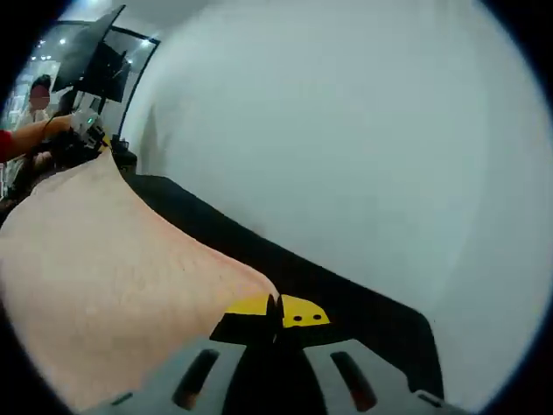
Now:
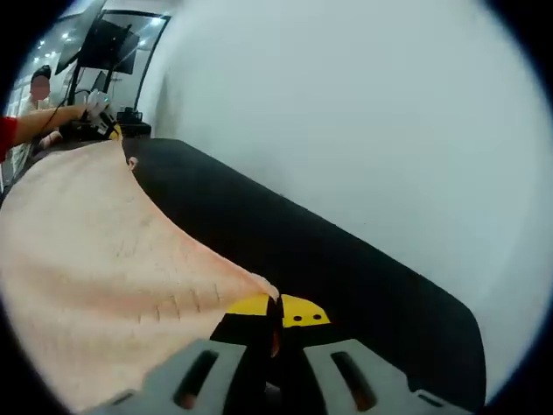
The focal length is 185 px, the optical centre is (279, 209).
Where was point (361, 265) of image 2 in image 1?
[323, 287]
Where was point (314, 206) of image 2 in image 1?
[288, 244]
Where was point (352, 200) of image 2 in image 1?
[316, 239]
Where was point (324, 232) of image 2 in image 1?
[295, 265]
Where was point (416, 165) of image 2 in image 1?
[366, 212]
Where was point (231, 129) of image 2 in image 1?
[217, 176]
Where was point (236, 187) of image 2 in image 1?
[227, 231]
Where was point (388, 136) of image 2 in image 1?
[344, 190]
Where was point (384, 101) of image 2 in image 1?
[343, 161]
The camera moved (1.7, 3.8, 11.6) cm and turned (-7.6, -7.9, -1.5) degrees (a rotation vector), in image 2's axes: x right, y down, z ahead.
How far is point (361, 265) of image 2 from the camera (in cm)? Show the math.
Match in image 1: (323, 287)
Lens distortion: too large to triangulate
Depth by eye ≈ 24.7 cm
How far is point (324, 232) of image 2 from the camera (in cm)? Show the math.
Match in image 1: (295, 265)
Lens distortion: small
Without the rotation = (295, 265) rotated by (7.6, 7.9, 1.5) degrees = (319, 241)
Parallax in y = 241 - 232 = 9 px, too small to triangulate
Depth by eye ≈ 31.5 cm
